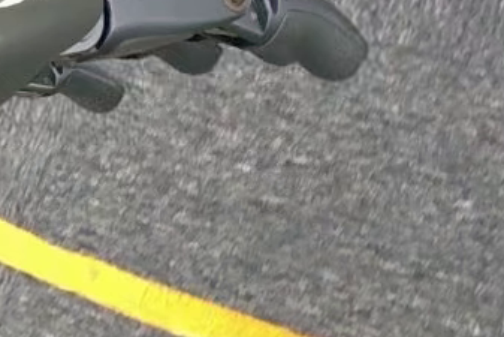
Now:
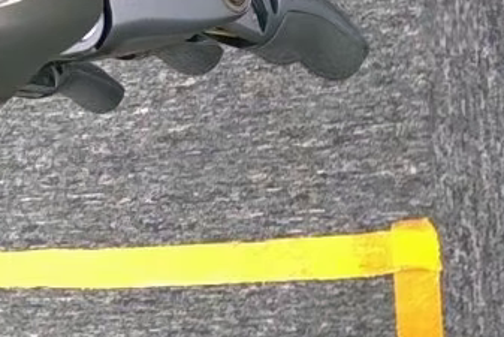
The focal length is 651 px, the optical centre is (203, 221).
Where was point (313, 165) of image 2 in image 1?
[386, 288]
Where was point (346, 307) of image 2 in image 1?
out of view
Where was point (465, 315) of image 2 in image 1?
out of view
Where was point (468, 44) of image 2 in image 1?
out of view
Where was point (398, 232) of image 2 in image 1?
out of view
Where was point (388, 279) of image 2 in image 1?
out of view
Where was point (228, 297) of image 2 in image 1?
out of view
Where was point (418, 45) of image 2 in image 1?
out of view
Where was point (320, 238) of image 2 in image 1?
out of view
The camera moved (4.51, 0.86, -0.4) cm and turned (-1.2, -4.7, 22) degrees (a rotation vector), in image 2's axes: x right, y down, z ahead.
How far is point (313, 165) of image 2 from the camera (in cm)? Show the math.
Same point in image 1: (386, 288)
Lens distortion: small
Corrected for the turn = (386, 288) rotated by (1.2, 4.7, -22) degrees = (453, 191)
Disparity in x = 453 - 313 = 140 px
Pixels from centre = 453 - 203 = 250 px
Depth = (focal length * move right - pixels from centre * move ahead) / disparity = (651 * 4.51 - 250 * (-0.4)) / 140 = (2936.01 - (-100)) / 140 = 3036.01 / 140 = 21.7 cm
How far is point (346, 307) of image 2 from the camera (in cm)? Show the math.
Same point in image 1: out of view, so can't triangulate
Depth: about 22.0 cm
